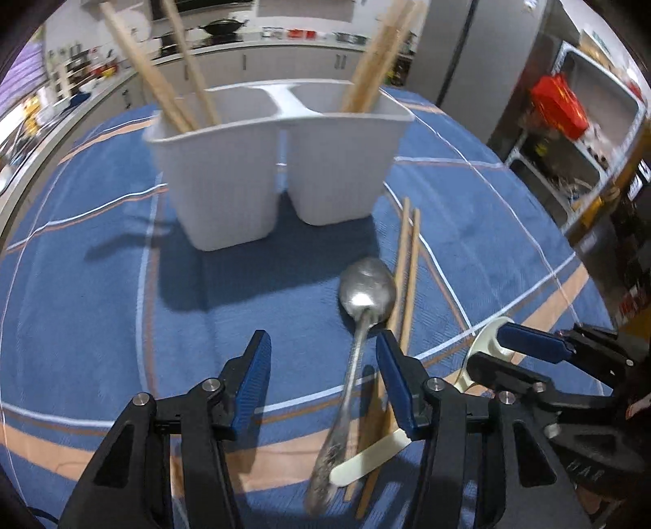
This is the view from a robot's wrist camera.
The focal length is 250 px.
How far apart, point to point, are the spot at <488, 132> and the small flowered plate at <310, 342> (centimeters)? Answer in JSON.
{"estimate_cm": null}
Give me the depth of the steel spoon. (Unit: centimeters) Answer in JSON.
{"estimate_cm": 15.4}
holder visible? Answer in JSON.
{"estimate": true}
